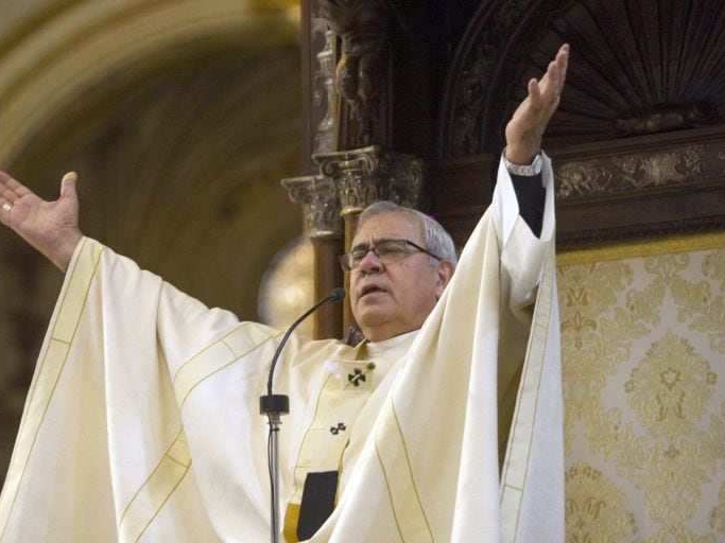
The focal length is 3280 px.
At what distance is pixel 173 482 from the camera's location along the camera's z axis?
9.15m

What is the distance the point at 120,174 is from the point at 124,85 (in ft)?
6.67

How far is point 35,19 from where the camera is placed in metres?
19.1

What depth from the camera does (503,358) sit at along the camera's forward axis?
8346 mm

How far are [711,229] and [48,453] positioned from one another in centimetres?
299

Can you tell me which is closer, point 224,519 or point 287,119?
point 224,519

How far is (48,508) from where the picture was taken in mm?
9050

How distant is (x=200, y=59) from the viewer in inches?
795

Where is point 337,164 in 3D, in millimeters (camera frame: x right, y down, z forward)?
(-94, -395, 12148)

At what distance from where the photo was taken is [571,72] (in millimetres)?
11988

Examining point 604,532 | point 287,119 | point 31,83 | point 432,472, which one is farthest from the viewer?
point 287,119

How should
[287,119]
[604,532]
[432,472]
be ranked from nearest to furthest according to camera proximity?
[432,472] < [604,532] < [287,119]

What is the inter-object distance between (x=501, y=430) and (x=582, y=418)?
2.98 metres

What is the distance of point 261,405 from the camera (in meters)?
7.71

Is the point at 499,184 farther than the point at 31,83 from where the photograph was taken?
No

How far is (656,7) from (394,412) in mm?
4067

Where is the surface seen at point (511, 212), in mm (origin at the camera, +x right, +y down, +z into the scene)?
(361, -143, 7978)

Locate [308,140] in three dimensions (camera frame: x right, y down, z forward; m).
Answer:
(-0.21, -0.51, 12.83)

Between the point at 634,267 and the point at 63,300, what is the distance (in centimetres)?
272

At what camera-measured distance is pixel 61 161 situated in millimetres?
20600

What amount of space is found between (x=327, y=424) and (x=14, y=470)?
0.88 metres

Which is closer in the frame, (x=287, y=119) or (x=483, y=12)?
(x=483, y=12)

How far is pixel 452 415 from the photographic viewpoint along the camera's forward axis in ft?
26.3
